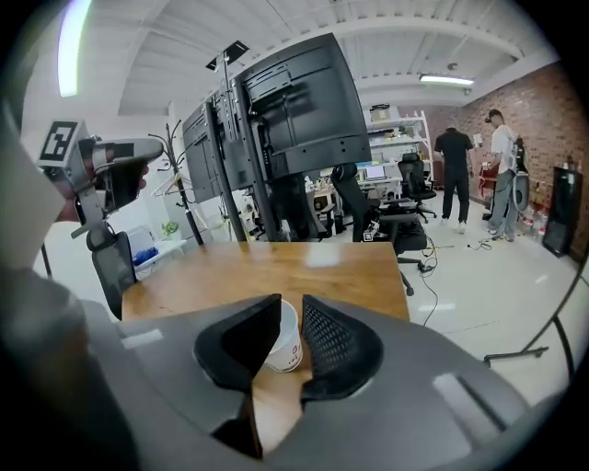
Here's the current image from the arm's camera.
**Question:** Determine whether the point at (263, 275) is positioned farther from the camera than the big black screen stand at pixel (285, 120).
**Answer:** No

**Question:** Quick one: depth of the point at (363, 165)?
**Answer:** Approximately 236.9 cm

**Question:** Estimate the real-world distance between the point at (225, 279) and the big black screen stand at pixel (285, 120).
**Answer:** Approximately 63.4 cm

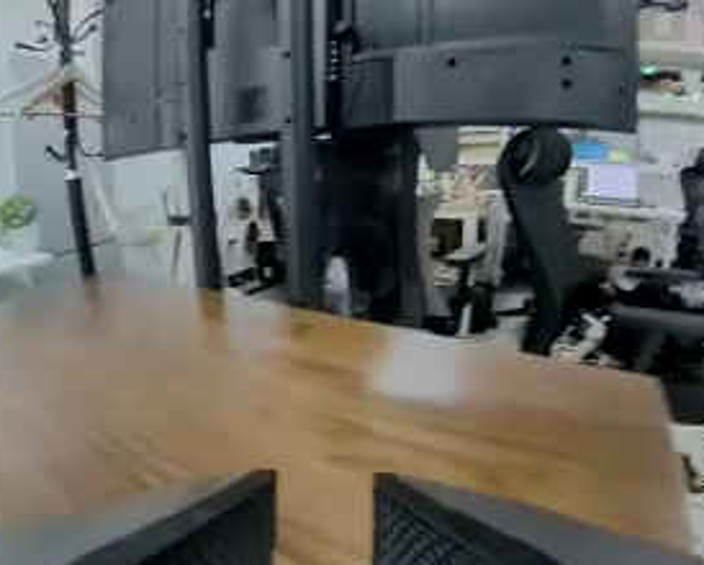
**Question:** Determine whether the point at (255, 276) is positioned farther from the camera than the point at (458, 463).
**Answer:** Yes

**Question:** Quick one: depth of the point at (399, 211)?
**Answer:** Approximately 99.0 cm

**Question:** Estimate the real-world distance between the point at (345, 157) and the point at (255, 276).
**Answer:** Approximately 229.7 cm

